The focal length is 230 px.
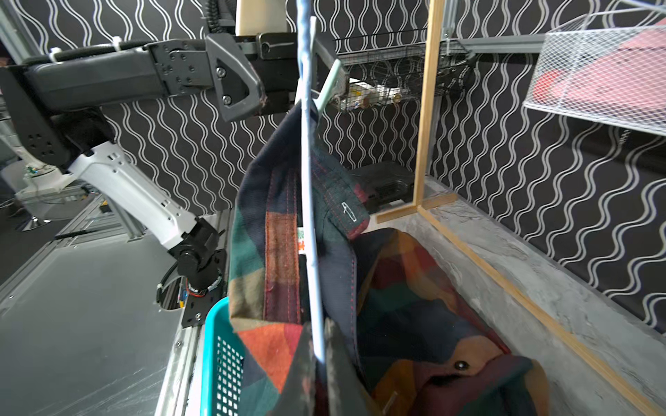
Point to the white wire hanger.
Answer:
(308, 180)

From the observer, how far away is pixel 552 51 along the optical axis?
368mm

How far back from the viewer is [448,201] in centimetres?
73.0

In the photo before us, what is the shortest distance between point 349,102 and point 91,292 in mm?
769

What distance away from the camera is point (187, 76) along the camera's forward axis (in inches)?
11.66

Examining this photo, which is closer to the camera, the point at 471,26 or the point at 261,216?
the point at 261,216

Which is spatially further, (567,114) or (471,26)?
(471,26)

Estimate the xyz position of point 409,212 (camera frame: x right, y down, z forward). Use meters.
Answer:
(0.254, 0.022, 0.698)

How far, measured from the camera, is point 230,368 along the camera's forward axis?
0.344 m

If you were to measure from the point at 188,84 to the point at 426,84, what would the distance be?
48.7 centimetres

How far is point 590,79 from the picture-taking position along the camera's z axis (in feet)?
1.096

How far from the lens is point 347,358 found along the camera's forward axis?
68 millimetres

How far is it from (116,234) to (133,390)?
1.787 ft

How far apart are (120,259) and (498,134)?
1.075m

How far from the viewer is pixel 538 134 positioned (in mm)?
525

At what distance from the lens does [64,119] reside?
335 mm

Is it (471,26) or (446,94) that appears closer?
(471,26)

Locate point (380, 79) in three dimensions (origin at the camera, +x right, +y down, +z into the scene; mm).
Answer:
(171, -359, 713)
